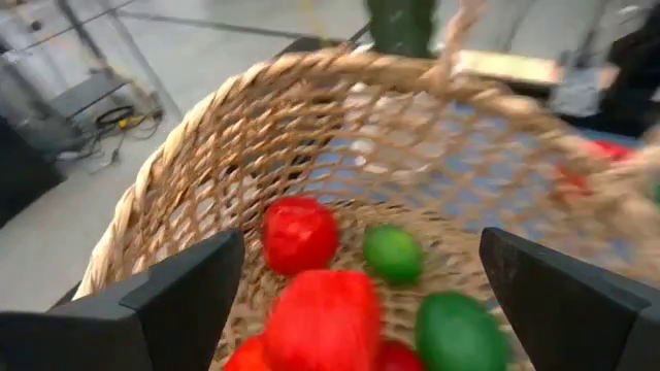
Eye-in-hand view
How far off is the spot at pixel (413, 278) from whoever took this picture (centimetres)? 30.0 centimetres
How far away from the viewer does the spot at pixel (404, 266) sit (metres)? 0.299 metres
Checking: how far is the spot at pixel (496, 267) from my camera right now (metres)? 0.098 metres
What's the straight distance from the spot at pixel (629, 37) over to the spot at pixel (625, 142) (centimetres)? 13.2 centimetres
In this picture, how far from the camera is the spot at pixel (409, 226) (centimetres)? 33.2 centimetres
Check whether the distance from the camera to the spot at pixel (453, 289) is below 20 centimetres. nope
